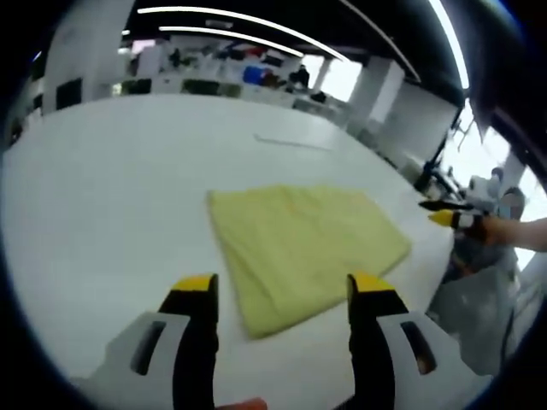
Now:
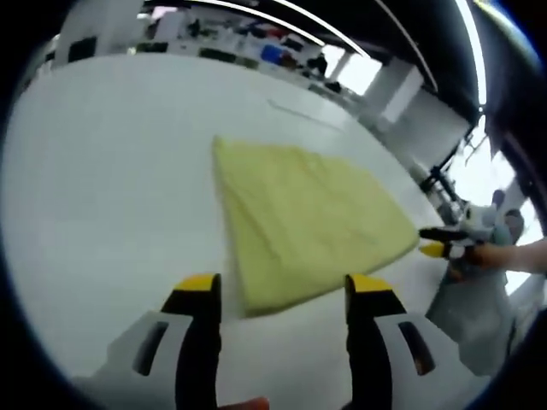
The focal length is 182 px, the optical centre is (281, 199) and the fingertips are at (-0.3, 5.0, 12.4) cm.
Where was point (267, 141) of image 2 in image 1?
[257, 185]
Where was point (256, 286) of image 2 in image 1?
[254, 315]
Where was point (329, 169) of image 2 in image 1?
[319, 200]
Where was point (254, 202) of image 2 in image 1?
[249, 251]
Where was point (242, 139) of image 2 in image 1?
[233, 189]
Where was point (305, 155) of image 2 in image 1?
[293, 192]
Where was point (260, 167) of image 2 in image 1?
[252, 217]
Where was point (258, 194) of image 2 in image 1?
[252, 244]
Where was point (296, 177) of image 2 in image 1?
[285, 218]
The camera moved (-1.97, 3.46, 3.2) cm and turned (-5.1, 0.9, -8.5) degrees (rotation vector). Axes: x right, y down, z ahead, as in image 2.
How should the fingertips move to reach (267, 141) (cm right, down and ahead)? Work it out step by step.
Same point in image 1: (257, 185)
Lens distortion: too large to triangulate
Depth by eye ≈ 29.4 cm
Right of the camera ≈ -2.2 cm
Down from the camera ≈ -9.7 cm
From the fingertips = (right, down, depth) - fingertips = (-2.2, -9.7, 29.4) - (-0.3, 5.0, 12.4) = (-1.9, -14.7, 17.0) cm
Would closing now pinch that exact spot? no
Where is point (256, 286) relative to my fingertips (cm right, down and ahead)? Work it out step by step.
Same point in image 1: (254, 315)
Lens distortion: too large to triangulate
Depth by eye ≈ 12.7 cm
Right of the camera ≈ -1.9 cm
Down from the camera ≈ 6.7 cm
From the fingertips = (right, down, depth) - fingertips = (-1.9, 6.7, 12.7) - (-0.3, 5.0, 12.4) = (-1.6, 1.7, 0.3) cm
Would closing now pinch that exact spot? maybe
